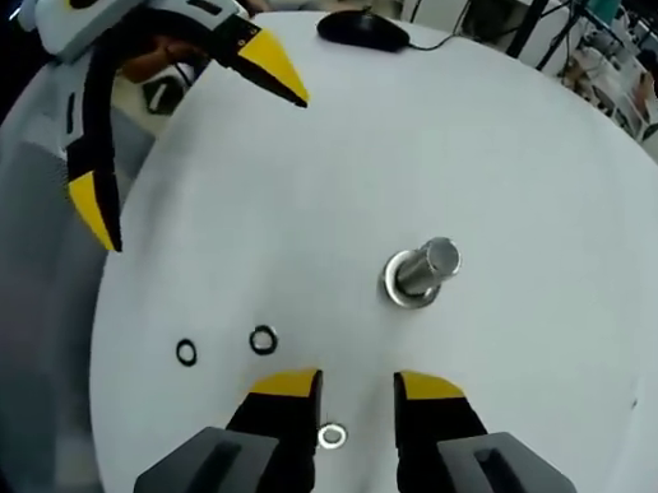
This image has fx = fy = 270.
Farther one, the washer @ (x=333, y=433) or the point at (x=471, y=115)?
The point at (x=471, y=115), I'd say.
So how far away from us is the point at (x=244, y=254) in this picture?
Roughly 17.6 centimeters from the viewpoint.
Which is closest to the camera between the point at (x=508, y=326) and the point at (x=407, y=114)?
The point at (x=508, y=326) is closest.
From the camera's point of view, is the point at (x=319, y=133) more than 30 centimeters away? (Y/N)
N
